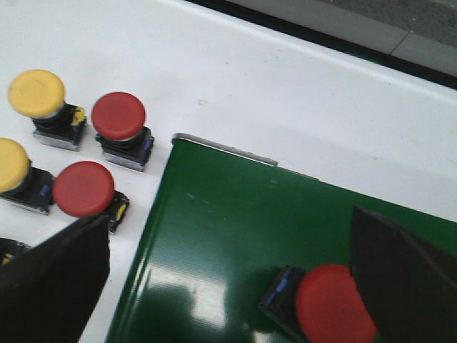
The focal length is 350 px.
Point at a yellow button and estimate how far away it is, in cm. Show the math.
Location: (37, 91)
Opposite edges: (36, 69), (36, 118)
Span in the image = 118 - 69 = 49 px
Physical span: about 3.6 cm
Depth = focal length * physical span / span in the image = 350 * 3.6 / 49 = 25.7 cm
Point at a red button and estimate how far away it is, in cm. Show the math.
Location: (118, 112)
Opposite edges: (91, 116), (145, 116)
Span in the image = 145 - 91 = 54 px
Physical span: about 3.7 cm
Depth = focal length * physical span / span in the image = 350 * 3.7 / 54 = 24.0 cm
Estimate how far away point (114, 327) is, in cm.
20.9
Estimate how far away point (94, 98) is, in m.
0.332
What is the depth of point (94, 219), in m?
0.102
